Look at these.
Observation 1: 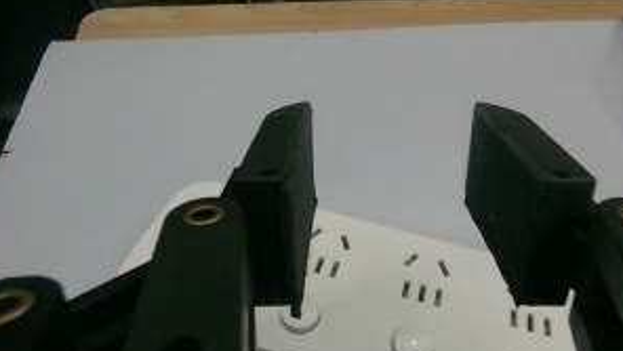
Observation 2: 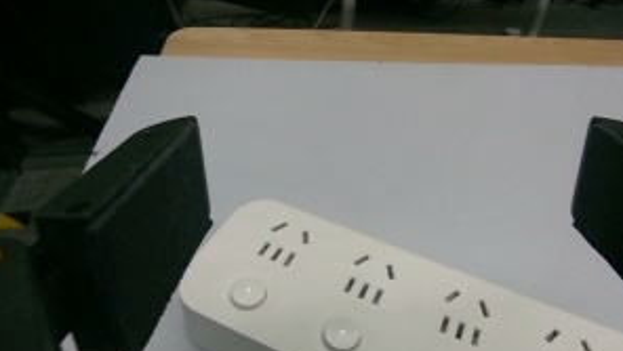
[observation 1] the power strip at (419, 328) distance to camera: 17cm
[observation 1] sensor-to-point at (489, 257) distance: 19cm
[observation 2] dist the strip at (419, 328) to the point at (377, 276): 3cm
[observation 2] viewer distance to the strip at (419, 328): 19cm
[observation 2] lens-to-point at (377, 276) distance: 20cm
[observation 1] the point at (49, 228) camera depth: 24cm
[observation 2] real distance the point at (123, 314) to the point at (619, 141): 9cm
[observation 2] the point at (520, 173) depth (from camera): 30cm
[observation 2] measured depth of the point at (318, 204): 28cm
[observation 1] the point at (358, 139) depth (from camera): 29cm
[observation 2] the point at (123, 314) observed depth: 7cm
